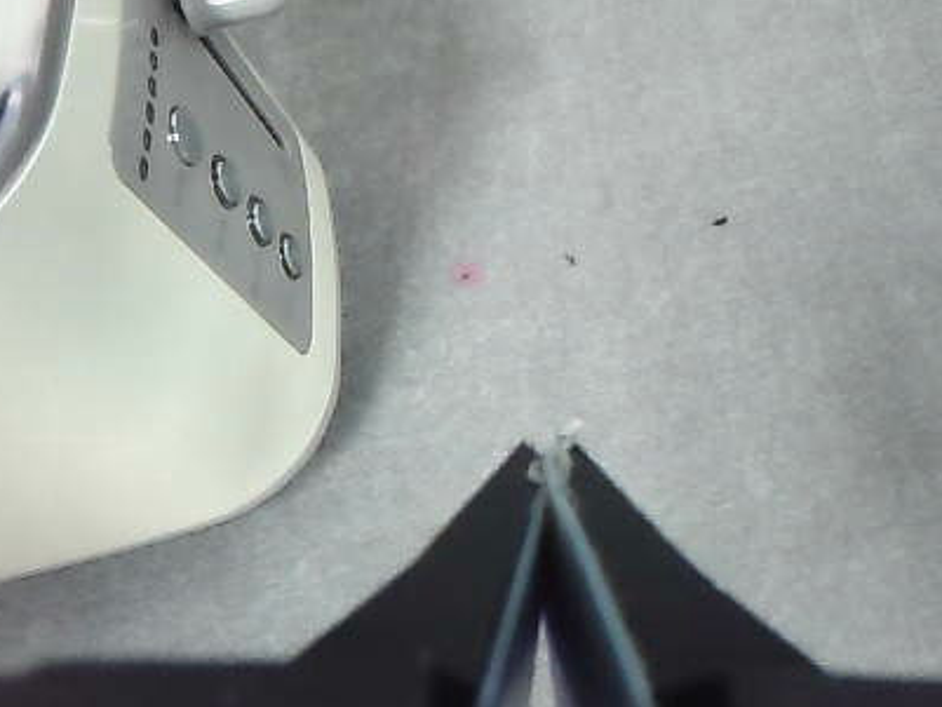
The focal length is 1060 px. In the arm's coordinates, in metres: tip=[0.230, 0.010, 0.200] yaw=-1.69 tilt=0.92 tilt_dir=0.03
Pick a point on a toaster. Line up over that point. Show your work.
Toaster: at (69, 299)
Spot straight below the gripper: (687, 698)
Gap right in the image ~ -0.114 m
Gap up in the image ~ 0.059 m
Image right, in the arm's axes = (cos(yaw), sin(yaw)) = (cos(-1.69), sin(-1.69)) = (-0.119, -0.993)
Image up, in the arm's axes = (-sin(yaw), cos(yaw)) = (0.993, -0.119)
Move = gap right * image right + gap up * image up = -0.114 * (-0.119, -0.993) + 0.059 * (0.993, -0.119) = (0.072, 0.106) m
Goal = tip + move = (0.230, 0.010) + (0.072, 0.106) = (0.302, 0.116) m
Distance to move = sqrt(0.072**2 + 0.106**2) = 0.128 m
Already lined up (within 0.02 m)? 0.128 >= 0.02, so no
